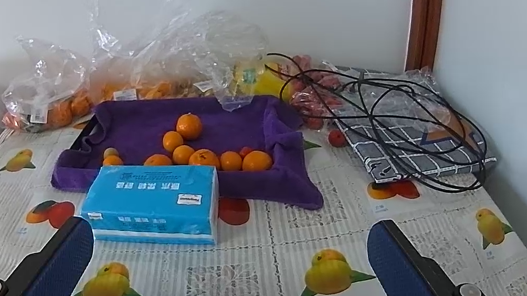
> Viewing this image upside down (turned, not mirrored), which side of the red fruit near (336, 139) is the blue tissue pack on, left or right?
Right.
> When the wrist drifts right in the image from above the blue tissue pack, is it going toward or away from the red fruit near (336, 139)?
Toward.
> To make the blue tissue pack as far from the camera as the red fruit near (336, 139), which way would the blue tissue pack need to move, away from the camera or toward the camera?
Away from the camera.
